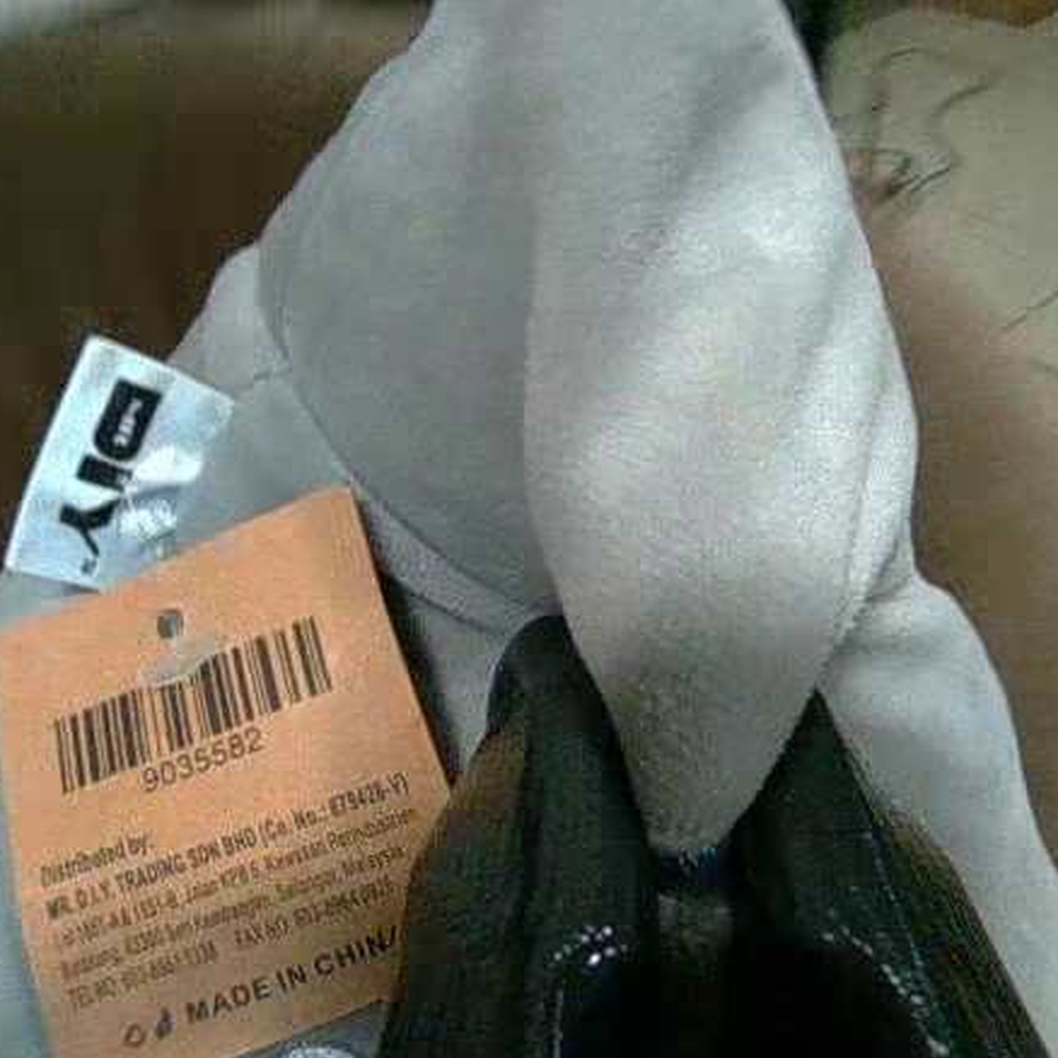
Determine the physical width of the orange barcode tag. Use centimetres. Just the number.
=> 4.8
